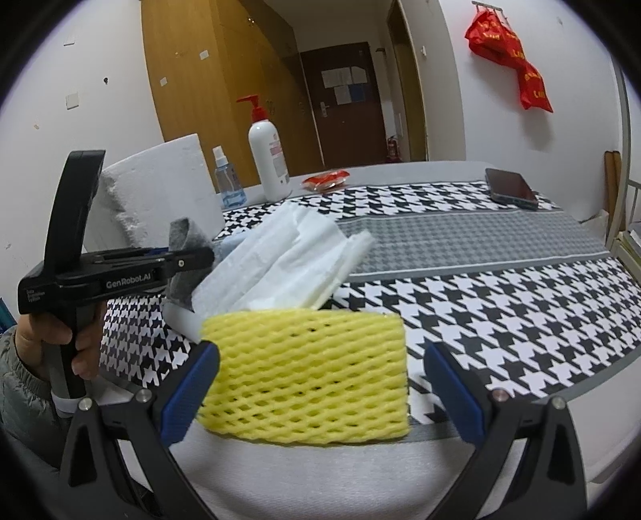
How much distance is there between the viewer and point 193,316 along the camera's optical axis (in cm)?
17.7

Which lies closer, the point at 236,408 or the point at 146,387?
the point at 236,408

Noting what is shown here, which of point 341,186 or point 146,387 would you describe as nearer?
point 146,387

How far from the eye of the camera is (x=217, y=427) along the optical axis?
10.5cm

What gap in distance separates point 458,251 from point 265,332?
0.182m

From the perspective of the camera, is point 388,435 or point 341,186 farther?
point 341,186

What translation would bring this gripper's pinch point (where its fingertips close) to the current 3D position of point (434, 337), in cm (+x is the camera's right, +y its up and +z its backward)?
(7.0, -0.4, -0.9)

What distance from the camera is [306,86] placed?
2.937 m

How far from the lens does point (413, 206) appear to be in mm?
294

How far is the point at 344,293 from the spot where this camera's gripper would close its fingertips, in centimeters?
6.6

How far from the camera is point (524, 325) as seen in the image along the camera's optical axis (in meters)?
0.121

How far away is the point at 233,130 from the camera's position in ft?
4.074

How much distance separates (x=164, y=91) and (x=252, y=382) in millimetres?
1889

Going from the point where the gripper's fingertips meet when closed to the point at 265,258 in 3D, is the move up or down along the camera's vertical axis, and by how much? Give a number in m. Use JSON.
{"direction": "up", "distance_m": 0.046}

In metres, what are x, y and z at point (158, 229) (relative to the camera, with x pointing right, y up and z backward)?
(-0.192, 0.051, -0.242)

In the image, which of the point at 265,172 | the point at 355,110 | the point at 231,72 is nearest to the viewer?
the point at 265,172

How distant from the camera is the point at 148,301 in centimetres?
24.3

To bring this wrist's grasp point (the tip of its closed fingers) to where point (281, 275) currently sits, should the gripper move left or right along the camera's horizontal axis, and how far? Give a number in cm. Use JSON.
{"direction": "left", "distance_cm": 2.6}

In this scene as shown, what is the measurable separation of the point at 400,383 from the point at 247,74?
1.991m

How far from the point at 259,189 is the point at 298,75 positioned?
3.253m

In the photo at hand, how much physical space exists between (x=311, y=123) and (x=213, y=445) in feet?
12.416

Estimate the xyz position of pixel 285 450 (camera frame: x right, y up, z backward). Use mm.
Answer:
(-18, -91, -100)

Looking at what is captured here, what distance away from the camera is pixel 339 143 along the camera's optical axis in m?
3.454

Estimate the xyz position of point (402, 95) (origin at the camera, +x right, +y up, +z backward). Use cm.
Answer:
(88.7, 192.5, -204.0)

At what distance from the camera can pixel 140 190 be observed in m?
0.208

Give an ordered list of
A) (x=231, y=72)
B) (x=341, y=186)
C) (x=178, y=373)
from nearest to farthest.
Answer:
(x=178, y=373)
(x=341, y=186)
(x=231, y=72)

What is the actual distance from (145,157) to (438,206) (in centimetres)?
36.7
